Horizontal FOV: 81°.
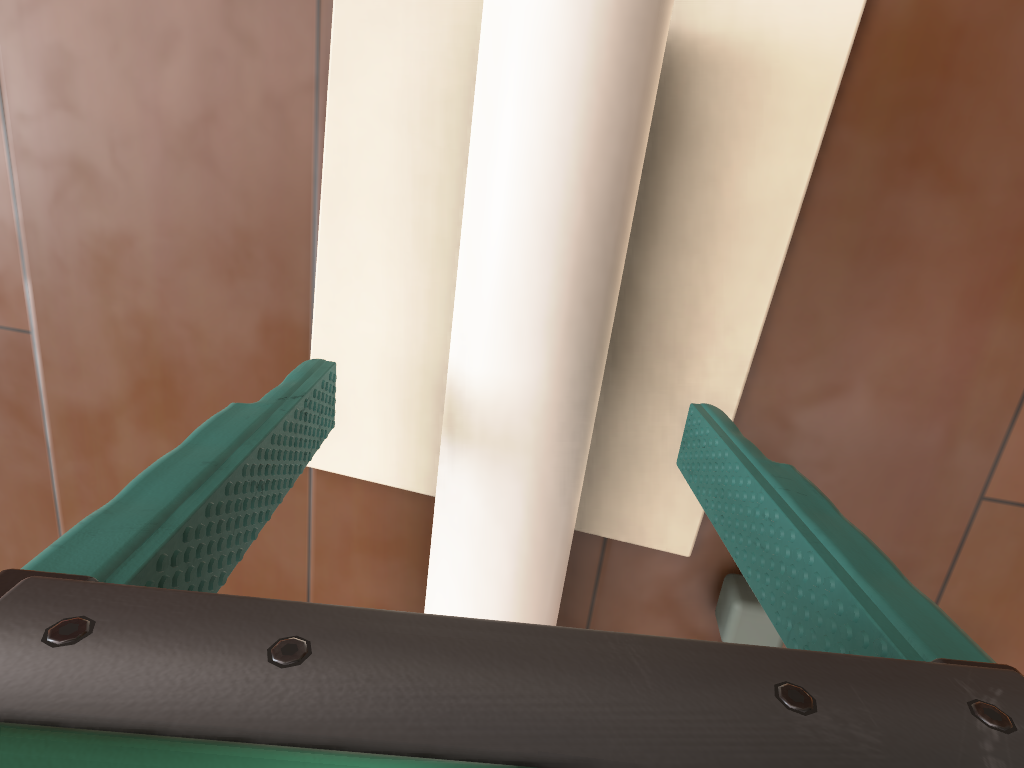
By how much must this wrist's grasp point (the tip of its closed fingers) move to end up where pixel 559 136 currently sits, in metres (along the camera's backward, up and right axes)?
(0.043, 0.079, 0.013)

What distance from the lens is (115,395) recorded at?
0.29 meters

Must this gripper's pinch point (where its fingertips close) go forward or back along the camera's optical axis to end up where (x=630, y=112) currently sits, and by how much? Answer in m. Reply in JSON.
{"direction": "back", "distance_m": 0.039}

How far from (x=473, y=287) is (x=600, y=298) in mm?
40

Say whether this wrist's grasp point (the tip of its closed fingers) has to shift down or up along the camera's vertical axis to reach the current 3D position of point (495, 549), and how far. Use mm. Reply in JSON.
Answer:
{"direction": "down", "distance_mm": 48}

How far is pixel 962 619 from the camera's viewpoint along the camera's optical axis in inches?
9.94

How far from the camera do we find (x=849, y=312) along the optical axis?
223mm

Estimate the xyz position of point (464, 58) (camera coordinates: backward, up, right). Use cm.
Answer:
(-21.5, 11.7, -1.7)

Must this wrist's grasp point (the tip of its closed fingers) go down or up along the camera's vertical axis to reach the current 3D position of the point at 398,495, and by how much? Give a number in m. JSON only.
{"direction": "down", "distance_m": 0.041}

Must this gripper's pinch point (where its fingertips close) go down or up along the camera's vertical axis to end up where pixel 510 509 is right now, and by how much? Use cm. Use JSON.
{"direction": "down", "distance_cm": 3.2}

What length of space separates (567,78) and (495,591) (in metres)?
0.17

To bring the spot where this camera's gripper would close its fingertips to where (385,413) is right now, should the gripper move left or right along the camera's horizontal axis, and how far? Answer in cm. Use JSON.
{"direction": "left", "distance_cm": 5.5}

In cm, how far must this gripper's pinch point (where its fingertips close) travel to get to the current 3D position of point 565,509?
4.0

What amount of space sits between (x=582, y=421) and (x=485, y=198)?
0.260ft

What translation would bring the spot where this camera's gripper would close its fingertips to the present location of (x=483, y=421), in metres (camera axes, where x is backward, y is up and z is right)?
(0.011, -0.002, -0.009)

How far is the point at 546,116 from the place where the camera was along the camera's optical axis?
0.536 feet

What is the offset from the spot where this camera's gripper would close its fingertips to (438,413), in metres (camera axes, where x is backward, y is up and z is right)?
(-0.051, -0.002, -0.032)

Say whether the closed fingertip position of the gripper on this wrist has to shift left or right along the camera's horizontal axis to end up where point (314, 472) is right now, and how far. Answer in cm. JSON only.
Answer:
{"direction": "left", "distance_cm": 9.3}

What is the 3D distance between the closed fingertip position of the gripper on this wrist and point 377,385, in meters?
0.08

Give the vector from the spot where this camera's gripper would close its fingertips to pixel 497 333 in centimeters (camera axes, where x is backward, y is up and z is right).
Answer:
(2.2, 2.6, -0.4)
